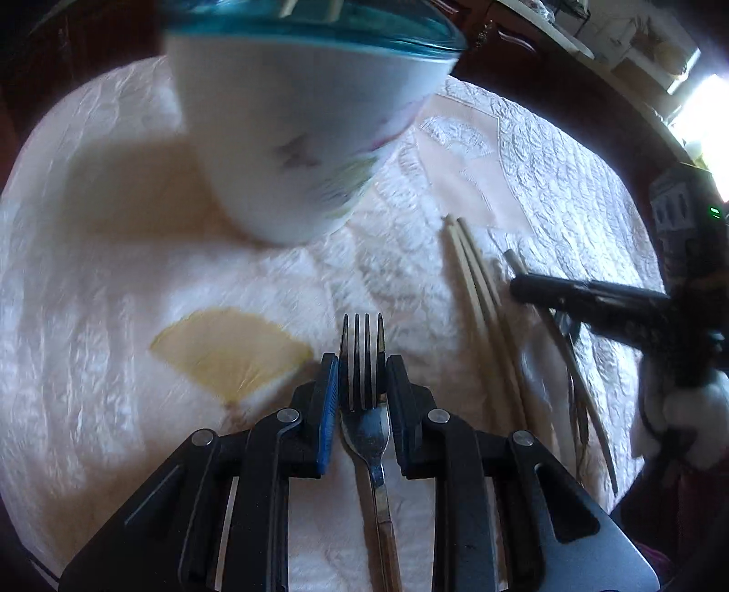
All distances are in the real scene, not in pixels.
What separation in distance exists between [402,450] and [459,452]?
1.7 centimetres

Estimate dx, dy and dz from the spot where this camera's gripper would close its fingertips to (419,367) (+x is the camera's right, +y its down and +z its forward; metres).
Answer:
(0.030, 0.000, 0.004)

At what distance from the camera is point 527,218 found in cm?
21.5

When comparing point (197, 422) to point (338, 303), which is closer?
point (197, 422)

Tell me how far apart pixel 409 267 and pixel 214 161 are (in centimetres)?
11.5

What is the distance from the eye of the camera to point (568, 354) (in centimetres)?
15.4

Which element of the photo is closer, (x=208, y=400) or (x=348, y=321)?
(x=208, y=400)

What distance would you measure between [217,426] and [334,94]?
0.418 ft

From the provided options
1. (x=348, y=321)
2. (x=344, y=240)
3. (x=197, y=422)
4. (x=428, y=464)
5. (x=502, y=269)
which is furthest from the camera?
(x=502, y=269)

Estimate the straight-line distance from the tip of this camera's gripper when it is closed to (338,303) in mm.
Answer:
35

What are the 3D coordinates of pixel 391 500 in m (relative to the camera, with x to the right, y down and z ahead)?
(0.014, 0.092, 0.103)

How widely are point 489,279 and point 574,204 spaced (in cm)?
23.2

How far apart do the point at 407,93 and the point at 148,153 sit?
0.164m

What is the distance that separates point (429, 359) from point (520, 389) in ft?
0.208

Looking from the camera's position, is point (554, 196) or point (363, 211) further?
point (554, 196)

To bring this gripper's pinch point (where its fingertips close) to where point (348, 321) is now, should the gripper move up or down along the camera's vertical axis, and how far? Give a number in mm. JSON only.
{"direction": "up", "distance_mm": 24}

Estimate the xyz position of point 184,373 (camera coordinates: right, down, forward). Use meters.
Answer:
(-0.078, 0.033, 0.104)

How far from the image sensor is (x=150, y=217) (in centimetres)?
12.2

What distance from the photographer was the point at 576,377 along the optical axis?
5.83 inches

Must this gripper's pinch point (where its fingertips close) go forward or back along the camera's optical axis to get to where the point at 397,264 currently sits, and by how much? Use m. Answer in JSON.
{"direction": "forward", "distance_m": 0.027}

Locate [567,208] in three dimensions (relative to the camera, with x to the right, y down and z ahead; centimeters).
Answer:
(24.5, -10.6, 25.3)

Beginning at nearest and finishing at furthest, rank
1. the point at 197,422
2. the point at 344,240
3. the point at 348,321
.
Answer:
the point at 197,422
the point at 348,321
the point at 344,240

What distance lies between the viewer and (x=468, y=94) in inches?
8.07

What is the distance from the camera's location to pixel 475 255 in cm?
17.5

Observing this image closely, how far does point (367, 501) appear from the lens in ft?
0.331

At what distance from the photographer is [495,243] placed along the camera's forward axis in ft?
0.617

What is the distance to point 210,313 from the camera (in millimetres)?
118
